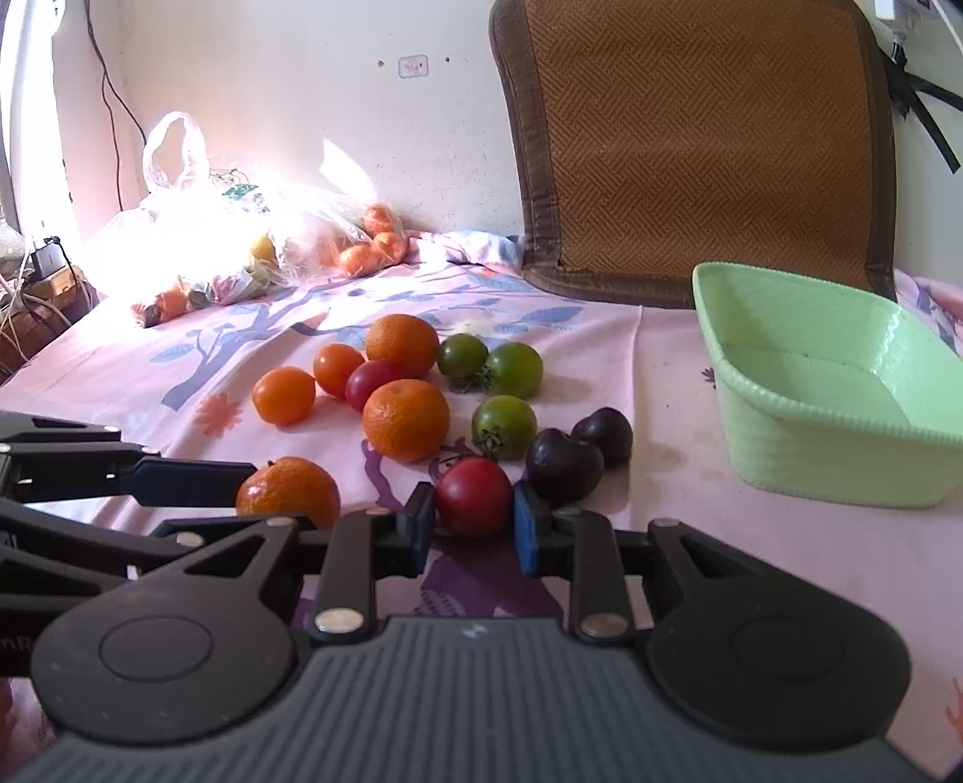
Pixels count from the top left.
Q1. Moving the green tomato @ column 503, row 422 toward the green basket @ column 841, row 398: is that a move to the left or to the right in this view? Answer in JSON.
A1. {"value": "right"}

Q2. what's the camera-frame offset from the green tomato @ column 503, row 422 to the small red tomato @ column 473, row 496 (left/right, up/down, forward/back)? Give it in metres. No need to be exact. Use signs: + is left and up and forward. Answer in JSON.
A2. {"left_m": 0.01, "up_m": -0.02, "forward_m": -0.05}

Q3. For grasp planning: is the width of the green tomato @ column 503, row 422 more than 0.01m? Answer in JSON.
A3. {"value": true}

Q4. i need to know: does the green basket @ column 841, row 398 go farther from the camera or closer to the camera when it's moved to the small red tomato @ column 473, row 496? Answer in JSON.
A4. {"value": "closer"}

